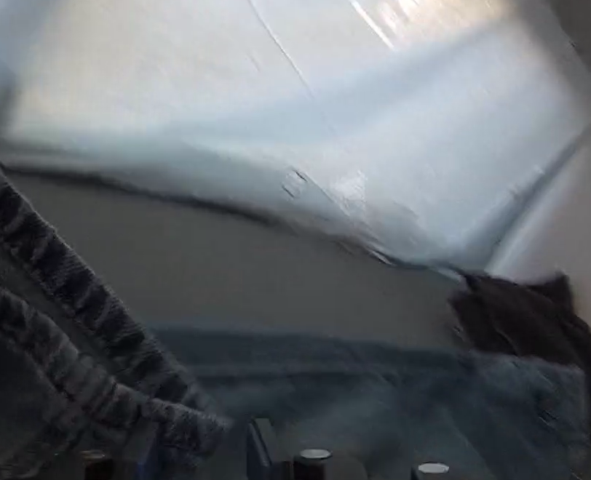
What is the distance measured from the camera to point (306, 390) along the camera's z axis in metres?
0.409

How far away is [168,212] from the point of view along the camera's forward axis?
524 millimetres

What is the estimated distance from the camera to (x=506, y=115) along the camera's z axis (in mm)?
742

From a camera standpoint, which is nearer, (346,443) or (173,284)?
(346,443)

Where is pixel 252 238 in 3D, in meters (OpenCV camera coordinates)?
(-0.047, -0.001, 0.594)

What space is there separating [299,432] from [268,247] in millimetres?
267

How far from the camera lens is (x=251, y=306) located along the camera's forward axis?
49.2cm

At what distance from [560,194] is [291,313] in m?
0.661

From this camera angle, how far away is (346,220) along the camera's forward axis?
74.0 centimetres

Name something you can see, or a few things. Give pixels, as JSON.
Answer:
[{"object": "elastic waistband", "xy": [30, 299]}]

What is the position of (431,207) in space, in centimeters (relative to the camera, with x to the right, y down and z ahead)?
(21.0, -5.2, 82.0)

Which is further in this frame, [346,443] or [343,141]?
[343,141]

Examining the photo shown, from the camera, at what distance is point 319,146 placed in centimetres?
62.4

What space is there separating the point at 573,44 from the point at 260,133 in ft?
1.654

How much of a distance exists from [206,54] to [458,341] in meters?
0.534

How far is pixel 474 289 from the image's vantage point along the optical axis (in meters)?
0.736

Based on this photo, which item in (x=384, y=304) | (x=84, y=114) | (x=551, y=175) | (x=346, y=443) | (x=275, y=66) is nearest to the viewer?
(x=346, y=443)

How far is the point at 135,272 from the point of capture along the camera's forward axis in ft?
1.386
